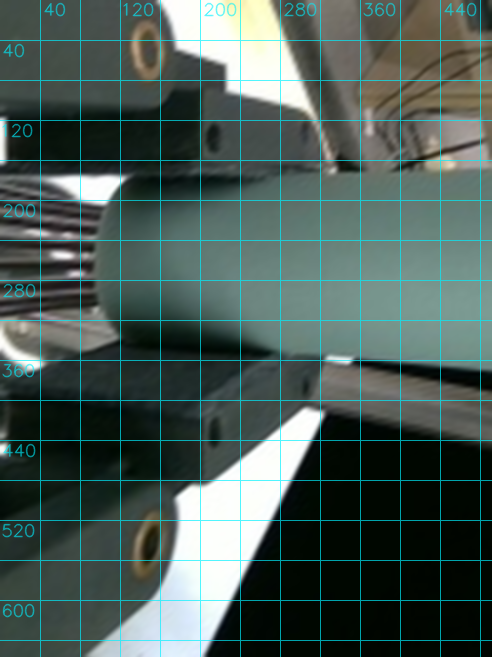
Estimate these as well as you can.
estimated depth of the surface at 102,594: 70 mm
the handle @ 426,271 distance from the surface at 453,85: 1739 mm
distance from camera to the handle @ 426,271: 77 mm
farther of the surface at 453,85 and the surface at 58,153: the surface at 453,85
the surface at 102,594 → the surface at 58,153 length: 42 mm
